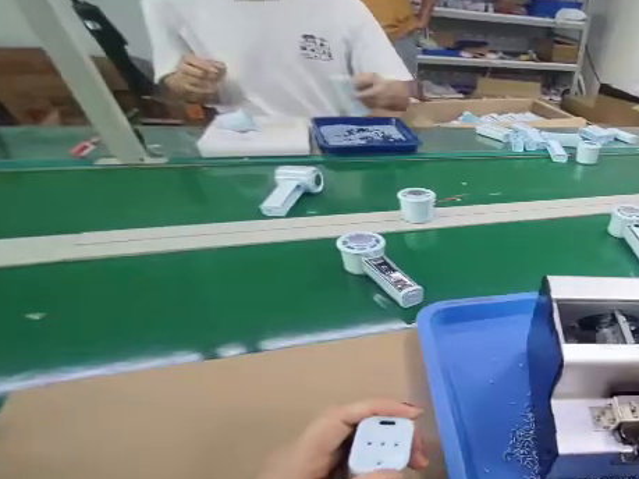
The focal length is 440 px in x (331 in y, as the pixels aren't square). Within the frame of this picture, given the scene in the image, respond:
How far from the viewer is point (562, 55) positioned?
338.7cm

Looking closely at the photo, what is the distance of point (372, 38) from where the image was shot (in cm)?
138.8

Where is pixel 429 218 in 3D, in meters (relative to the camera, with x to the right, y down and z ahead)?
(0.166, -0.053, 0.759)

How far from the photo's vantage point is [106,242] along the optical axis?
0.819 m

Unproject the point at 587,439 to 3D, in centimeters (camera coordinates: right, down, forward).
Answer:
(17.1, 18.8, 25.5)

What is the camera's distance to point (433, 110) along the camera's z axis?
1658 millimetres

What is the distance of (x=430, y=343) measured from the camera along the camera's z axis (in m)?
0.450

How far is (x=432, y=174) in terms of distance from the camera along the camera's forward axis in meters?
1.109

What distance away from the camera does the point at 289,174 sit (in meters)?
0.907

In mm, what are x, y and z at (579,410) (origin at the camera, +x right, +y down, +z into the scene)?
(176, 170, 277)

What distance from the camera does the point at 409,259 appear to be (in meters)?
0.780

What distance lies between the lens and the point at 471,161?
3.589 ft
